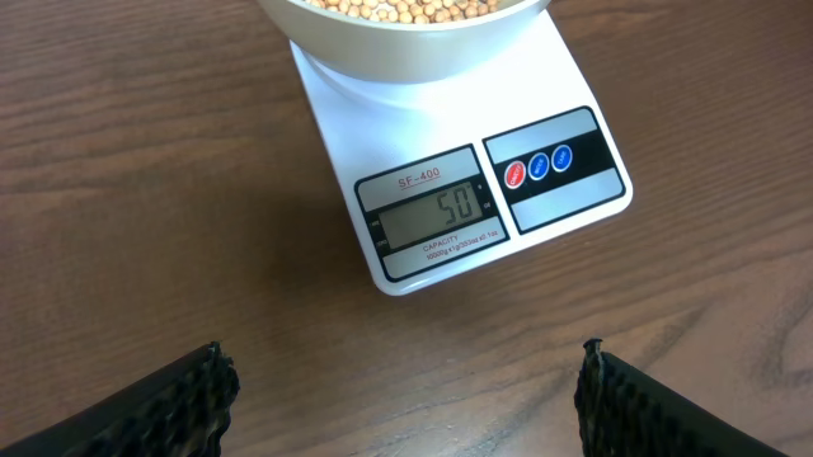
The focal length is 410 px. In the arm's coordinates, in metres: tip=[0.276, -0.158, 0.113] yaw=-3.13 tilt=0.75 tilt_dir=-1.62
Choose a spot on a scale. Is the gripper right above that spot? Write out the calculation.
Scale: at (475, 159)
Where the gripper would land: (392, 364)
Offset right in the image: about 0.041 m
Offset up in the image: about 0.106 m
Image right, in the arm's axes = (cos(yaw), sin(yaw)) = (cos(-3.13), sin(-3.13)) = (-1.000, -0.012)
Image up, in the arm's axes = (-sin(yaw), cos(yaw)) = (0.012, -1.000)
Move = offset right * image right + offset up * image up = 0.041 * (-1.000, -0.012) + 0.106 * (0.012, -1.000) = (-0.040, -0.106) m
New position = tip + move = (0.276, -0.158) + (-0.040, -0.106) = (0.236, -0.264) m
Length of the move = sqrt((-0.040)^2 + (-0.106)^2) = 0.113 m
Lined up (within 0.02 m)? 0.113 >= 0.02, so no
